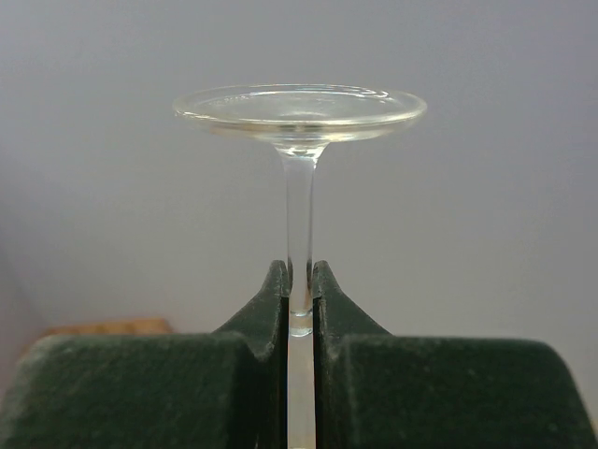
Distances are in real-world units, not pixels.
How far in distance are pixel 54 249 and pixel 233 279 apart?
1.309ft

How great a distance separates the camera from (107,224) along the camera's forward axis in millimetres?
695

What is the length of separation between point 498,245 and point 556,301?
129 mm

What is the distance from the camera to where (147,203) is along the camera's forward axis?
2.140 feet

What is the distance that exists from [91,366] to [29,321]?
101.0cm

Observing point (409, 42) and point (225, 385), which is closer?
point (225, 385)

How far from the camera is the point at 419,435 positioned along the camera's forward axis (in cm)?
3.0

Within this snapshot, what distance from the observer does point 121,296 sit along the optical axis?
30.15 inches

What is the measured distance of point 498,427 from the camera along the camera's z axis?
30 millimetres

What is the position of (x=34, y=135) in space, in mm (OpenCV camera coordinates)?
(-480, -167, 642)

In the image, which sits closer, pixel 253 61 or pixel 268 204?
pixel 253 61

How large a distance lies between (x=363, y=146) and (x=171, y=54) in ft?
0.990

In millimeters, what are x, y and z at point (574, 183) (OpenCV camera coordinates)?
(353, -60, 476)

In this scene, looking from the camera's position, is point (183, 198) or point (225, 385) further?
point (183, 198)

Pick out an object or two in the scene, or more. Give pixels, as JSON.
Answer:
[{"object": "clear wine glass", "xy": [299, 105]}]

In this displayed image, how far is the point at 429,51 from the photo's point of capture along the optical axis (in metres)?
0.442

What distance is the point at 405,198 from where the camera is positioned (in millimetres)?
539

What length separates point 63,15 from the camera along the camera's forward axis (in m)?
0.522
